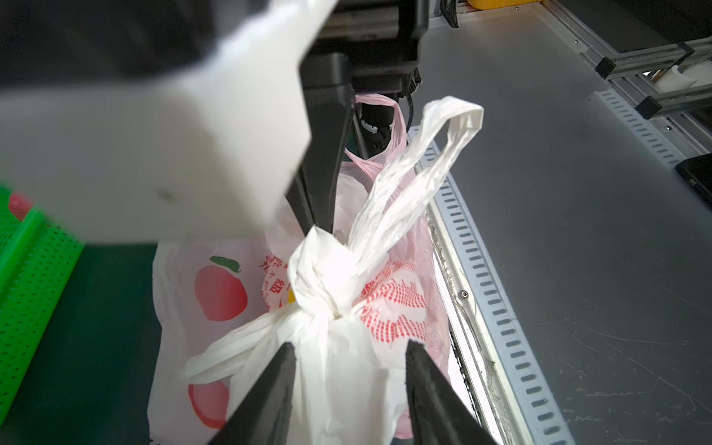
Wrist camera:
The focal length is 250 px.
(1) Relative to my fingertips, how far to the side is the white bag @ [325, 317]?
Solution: Looks like 1.5 cm left.
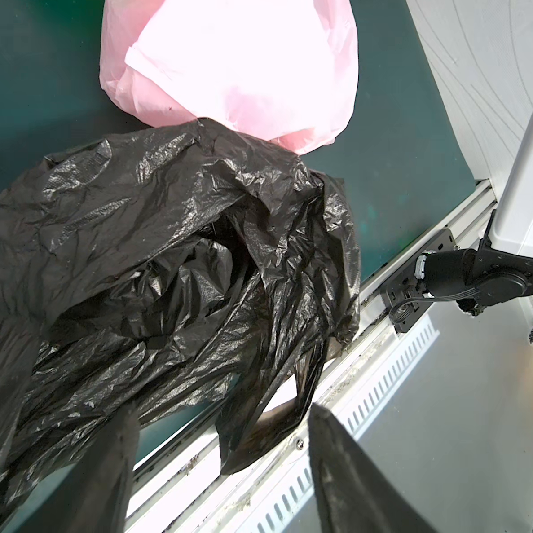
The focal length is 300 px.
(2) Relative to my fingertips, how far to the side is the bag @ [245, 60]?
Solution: Looks like 1.4 cm right.
